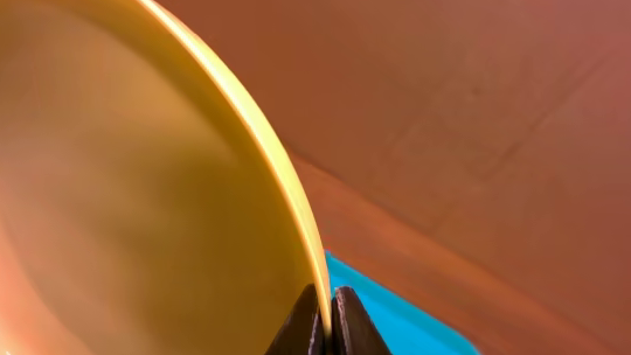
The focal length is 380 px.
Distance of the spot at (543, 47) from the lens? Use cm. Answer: 47cm
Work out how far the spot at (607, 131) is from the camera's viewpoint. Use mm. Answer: 500mm
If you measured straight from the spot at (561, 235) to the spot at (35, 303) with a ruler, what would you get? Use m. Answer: 0.67m
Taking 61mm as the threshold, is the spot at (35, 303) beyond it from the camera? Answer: Yes
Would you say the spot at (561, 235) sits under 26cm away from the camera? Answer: No
